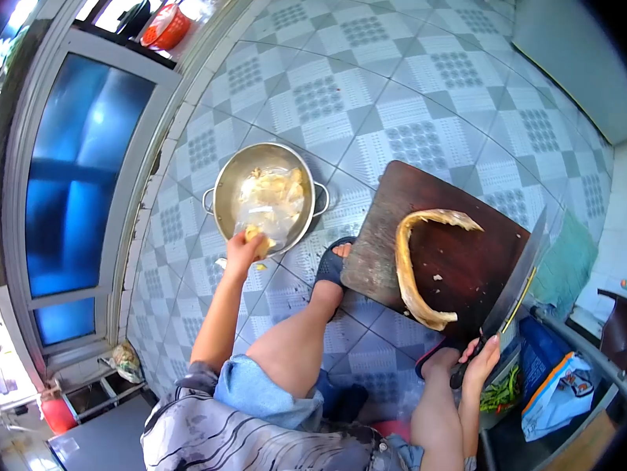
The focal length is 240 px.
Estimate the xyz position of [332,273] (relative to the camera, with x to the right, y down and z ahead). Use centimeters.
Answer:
(4.6, 9.2, 58.1)

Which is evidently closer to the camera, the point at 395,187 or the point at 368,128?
the point at 395,187

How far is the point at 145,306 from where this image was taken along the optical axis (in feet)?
3.005

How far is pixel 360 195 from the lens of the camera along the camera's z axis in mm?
604

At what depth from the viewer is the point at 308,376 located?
290mm

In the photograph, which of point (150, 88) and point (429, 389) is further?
point (150, 88)

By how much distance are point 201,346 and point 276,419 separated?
0.242 meters

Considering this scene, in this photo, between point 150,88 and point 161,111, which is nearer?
point 150,88

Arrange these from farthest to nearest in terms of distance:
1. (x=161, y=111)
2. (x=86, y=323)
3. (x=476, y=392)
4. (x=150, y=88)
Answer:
(x=86, y=323) > (x=161, y=111) > (x=150, y=88) > (x=476, y=392)

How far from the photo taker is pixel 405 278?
358 mm

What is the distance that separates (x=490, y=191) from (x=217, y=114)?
0.882 metres

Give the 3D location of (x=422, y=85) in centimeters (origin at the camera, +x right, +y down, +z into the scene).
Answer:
(30.6, -41.3, 52.5)

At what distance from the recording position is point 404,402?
1.805 ft

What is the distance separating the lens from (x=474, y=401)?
278 mm

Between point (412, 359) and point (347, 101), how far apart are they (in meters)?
0.731

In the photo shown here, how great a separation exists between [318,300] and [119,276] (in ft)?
3.194

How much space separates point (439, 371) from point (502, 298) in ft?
0.759

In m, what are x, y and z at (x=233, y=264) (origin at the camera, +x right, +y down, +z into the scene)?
(-0.156, 0.056, 0.450)

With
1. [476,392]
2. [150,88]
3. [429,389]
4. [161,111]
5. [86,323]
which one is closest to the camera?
[476,392]

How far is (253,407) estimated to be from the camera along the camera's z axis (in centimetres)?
19.7

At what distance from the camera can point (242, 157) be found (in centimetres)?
62.5

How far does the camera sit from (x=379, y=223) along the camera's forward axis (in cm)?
42.9

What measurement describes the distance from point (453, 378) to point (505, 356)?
11.74 inches
